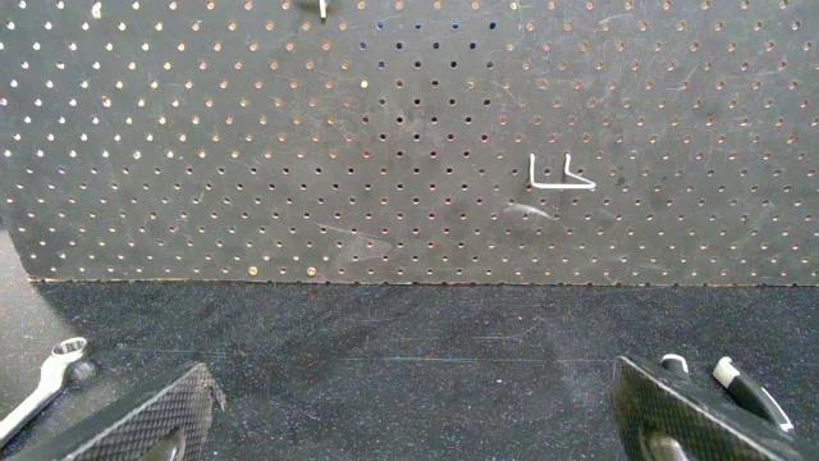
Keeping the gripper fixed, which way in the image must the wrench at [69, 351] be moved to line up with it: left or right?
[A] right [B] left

A

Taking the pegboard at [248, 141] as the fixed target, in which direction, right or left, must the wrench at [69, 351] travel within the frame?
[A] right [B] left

A

